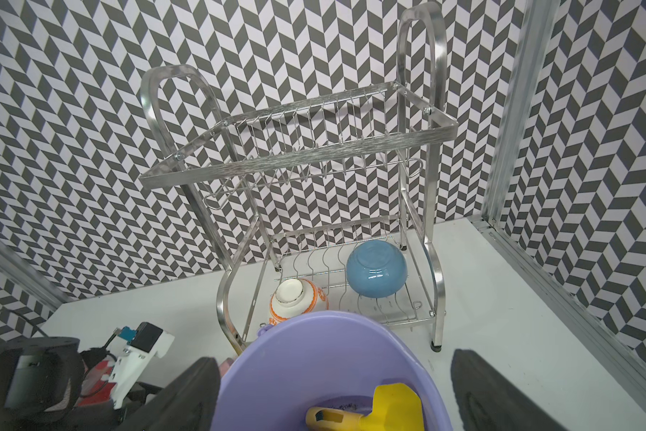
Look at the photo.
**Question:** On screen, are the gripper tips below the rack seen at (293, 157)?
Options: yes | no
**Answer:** yes

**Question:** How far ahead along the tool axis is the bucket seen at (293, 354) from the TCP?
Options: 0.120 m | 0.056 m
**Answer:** 0.120 m

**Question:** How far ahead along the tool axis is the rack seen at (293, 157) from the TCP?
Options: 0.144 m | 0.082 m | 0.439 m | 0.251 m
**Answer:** 0.144 m

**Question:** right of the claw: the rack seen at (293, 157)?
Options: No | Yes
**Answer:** No

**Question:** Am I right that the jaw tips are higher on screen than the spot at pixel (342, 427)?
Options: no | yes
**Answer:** yes

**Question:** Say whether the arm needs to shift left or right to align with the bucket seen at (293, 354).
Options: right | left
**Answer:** left

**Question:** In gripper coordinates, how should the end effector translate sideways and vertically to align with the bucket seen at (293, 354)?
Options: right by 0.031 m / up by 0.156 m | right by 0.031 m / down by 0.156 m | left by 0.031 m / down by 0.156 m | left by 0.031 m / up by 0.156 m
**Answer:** left by 0.031 m / down by 0.156 m

